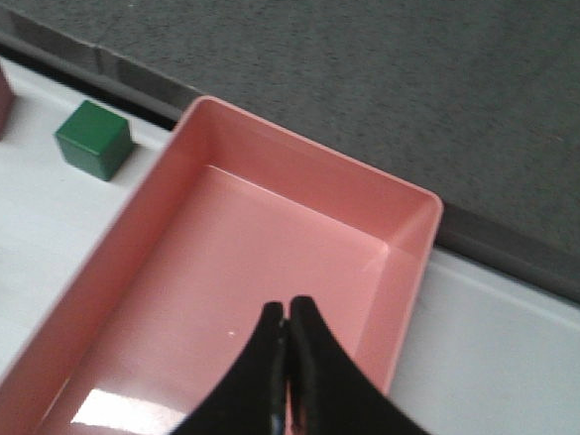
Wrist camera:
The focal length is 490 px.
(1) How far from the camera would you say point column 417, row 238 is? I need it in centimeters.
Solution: ~44.8cm
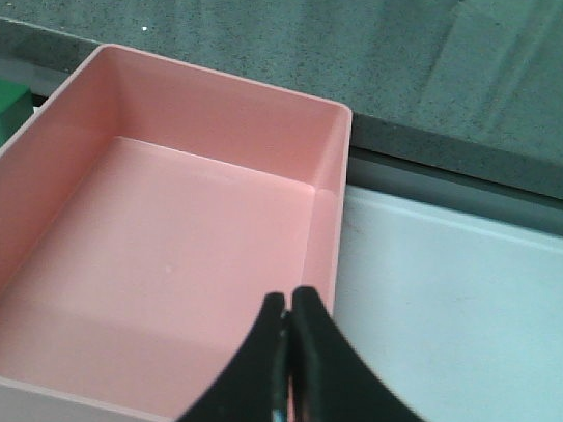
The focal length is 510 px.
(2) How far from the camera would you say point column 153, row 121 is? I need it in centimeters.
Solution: ~51.8cm
